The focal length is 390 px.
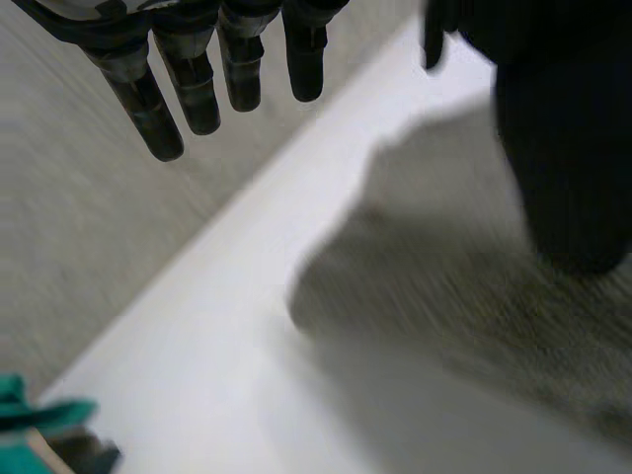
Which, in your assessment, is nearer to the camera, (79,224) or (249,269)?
(249,269)

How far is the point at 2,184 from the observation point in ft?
1.676

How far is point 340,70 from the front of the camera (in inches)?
29.48

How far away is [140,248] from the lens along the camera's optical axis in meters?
0.606

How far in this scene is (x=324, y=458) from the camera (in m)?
0.236

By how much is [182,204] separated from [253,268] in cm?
27.3

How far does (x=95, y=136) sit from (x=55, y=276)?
0.209 metres

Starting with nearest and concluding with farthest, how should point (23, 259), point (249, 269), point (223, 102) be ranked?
point (249, 269), point (23, 259), point (223, 102)

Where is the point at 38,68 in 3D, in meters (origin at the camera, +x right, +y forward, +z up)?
(-0.375, 0.516, 0.231)

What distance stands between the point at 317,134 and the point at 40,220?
429mm

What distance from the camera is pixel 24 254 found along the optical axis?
1.742 ft

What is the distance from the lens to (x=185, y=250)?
2.090 feet

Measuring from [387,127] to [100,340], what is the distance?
519 millimetres

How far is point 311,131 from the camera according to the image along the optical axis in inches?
27.30

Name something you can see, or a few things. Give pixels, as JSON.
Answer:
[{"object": "towel", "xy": [464, 286]}]

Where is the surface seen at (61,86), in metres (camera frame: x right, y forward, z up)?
(-0.353, 0.531, 0.213)

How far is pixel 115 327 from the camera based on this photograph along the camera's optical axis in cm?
58.2
